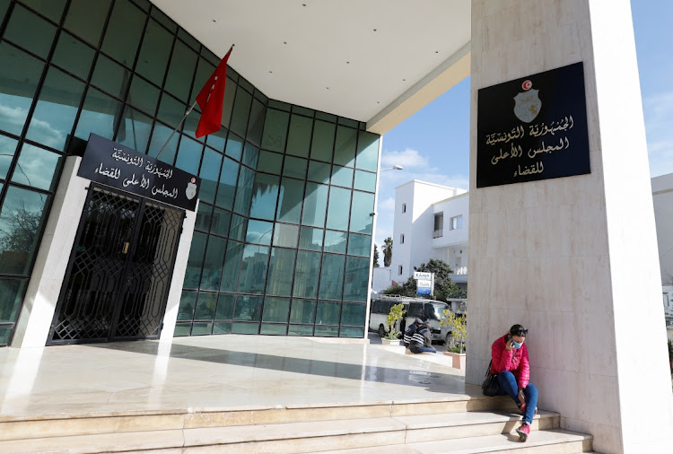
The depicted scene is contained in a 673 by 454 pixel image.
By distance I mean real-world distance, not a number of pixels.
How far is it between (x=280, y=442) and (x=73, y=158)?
6895 mm

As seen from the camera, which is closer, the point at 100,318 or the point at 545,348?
the point at 545,348

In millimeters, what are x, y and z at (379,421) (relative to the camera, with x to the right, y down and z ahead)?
(473, 2158, 3877)

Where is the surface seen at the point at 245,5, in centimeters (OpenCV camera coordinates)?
(-230, -559, 883)

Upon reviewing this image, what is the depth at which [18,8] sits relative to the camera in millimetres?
6336

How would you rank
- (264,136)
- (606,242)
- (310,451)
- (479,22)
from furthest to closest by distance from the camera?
(264,136) > (479,22) > (606,242) > (310,451)

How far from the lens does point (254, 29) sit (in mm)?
9586

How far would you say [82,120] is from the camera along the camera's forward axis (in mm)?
7250

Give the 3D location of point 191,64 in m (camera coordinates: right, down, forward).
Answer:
(-4.14, -4.65, 9.97)

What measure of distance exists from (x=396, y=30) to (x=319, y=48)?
7.50 ft

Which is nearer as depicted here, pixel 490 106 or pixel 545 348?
pixel 545 348

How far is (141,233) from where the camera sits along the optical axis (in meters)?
8.57

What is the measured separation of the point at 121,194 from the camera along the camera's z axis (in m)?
7.88

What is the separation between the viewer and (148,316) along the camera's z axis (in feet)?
29.0

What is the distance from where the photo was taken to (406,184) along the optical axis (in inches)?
1480

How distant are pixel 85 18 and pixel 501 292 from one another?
9800 millimetres

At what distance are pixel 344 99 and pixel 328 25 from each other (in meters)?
3.49

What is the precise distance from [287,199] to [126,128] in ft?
18.7

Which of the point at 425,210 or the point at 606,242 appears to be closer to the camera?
the point at 606,242

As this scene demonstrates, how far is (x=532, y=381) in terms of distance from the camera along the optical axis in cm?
523

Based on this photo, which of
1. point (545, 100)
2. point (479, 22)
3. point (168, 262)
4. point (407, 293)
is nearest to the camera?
point (545, 100)

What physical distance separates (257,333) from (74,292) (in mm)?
5762

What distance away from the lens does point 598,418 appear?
15.2 ft
